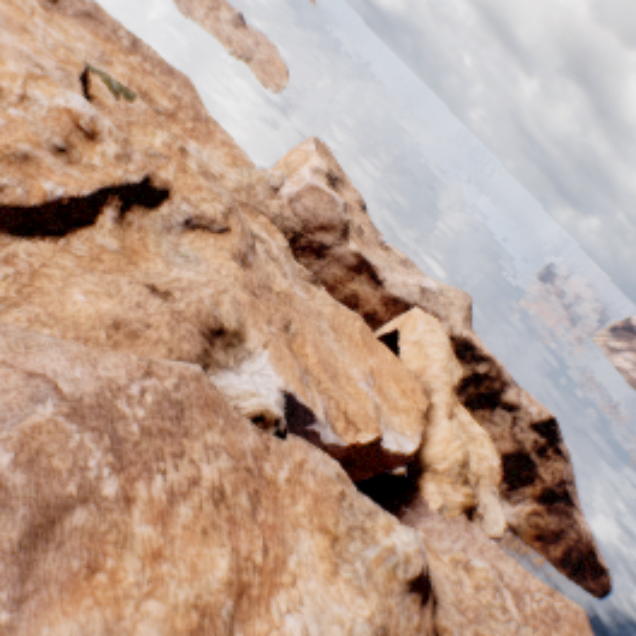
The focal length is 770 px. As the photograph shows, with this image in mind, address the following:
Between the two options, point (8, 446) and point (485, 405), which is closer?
point (8, 446)

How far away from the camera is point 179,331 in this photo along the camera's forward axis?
103 feet

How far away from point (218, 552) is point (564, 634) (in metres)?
32.2

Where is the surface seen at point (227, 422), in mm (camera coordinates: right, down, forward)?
(-3394, 3770, 28518)

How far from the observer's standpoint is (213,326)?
3291cm

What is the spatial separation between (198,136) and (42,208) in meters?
34.0

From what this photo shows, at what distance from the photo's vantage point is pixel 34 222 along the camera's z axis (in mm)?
32114

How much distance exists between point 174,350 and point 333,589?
35.4ft

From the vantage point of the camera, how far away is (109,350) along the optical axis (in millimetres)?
28818

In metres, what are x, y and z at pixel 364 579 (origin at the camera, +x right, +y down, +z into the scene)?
(1.68, 9.70, 29.59)

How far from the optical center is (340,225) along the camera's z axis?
65772 millimetres

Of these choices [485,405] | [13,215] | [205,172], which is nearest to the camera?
[13,215]

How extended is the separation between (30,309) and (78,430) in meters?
8.63

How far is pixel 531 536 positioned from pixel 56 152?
59.4 m

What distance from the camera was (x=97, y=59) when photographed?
55551mm

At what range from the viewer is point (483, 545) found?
5206cm

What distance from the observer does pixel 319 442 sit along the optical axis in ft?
122

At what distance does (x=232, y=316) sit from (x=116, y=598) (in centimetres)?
1605

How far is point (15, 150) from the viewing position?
3261 centimetres

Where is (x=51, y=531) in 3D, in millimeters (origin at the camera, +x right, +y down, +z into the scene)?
(-6721, 5286, 19403)

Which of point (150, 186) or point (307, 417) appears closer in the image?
point (307, 417)

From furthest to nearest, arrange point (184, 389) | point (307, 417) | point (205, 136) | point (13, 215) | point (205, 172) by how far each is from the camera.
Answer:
point (205, 136)
point (205, 172)
point (307, 417)
point (13, 215)
point (184, 389)

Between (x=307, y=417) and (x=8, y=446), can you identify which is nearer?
(x=8, y=446)
